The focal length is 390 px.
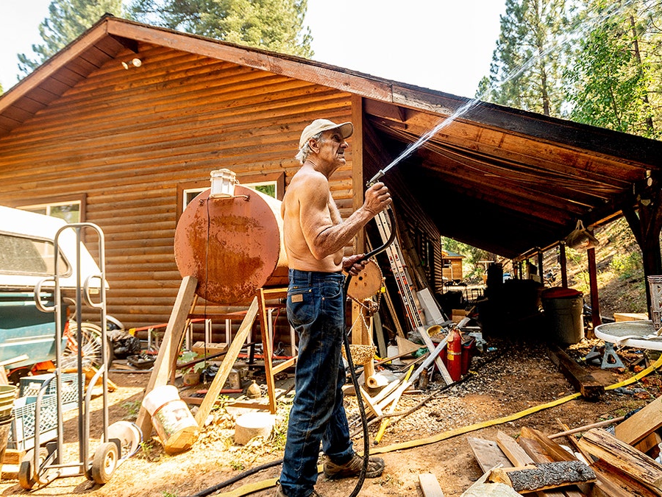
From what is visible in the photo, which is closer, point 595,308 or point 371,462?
point 371,462

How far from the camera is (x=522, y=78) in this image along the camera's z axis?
24.3 m

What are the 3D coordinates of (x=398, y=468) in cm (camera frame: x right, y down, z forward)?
(49, 161, 284)

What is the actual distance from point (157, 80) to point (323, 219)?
297 inches

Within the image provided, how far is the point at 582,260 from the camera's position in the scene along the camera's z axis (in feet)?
70.8

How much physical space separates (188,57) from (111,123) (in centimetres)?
228

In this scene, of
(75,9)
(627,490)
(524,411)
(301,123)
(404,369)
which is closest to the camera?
(627,490)

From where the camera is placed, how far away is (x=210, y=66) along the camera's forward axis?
25.2 ft

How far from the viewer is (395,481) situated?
2.64 meters

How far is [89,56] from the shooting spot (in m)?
8.17

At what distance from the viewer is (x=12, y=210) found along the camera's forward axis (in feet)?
17.5

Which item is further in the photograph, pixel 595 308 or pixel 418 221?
pixel 418 221

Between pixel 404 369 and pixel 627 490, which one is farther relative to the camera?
pixel 404 369

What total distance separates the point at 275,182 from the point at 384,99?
2.48m

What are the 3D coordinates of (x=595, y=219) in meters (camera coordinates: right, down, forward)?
(4.50, -0.49, 6.57)

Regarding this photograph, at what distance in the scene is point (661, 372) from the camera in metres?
4.94

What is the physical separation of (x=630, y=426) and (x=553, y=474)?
1125 mm

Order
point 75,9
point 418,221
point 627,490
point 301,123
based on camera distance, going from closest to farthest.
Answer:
point 627,490, point 301,123, point 418,221, point 75,9

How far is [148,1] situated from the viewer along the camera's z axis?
22272 mm

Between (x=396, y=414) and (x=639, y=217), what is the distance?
3.75 m

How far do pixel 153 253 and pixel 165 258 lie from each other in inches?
13.2

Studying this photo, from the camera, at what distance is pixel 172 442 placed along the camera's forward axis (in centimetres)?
323

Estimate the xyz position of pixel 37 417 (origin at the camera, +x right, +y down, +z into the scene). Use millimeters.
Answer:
(-1995, 1147, 2663)
